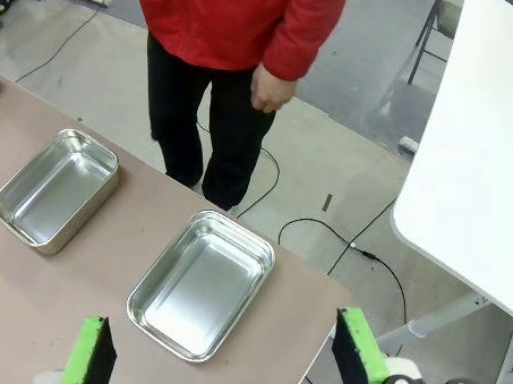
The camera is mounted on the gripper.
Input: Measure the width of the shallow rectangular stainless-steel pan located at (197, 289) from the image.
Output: 133 millimeters
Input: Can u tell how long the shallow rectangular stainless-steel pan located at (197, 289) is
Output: 189 millimeters
